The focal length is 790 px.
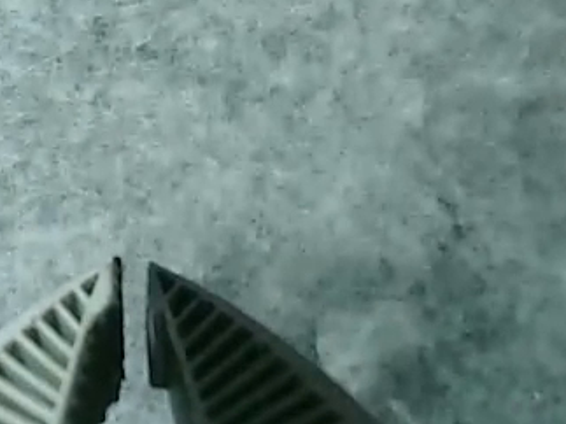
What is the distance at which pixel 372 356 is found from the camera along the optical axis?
140 mm

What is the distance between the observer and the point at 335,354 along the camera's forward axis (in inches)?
5.51

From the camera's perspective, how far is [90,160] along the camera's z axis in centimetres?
14.4

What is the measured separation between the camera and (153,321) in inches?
4.72

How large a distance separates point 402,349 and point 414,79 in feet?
0.160

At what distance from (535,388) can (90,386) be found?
0.078 meters

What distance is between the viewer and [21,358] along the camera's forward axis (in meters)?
0.106

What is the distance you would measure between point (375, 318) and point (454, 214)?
0.91 inches

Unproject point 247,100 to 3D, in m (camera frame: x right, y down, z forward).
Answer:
(-0.006, -0.021, 0.146)

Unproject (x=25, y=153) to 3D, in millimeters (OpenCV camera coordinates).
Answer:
(-48, -11, 143)

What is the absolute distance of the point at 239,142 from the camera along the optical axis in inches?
5.70

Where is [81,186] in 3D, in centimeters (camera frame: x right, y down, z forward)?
(-3.7, -0.5, 14.3)

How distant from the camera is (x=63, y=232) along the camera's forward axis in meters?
0.142

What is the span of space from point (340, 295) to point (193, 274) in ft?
0.087

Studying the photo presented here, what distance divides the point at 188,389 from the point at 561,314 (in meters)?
0.073

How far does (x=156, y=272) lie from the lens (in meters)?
0.129

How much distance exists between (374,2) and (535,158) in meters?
0.041

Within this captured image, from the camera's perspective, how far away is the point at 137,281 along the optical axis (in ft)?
0.462
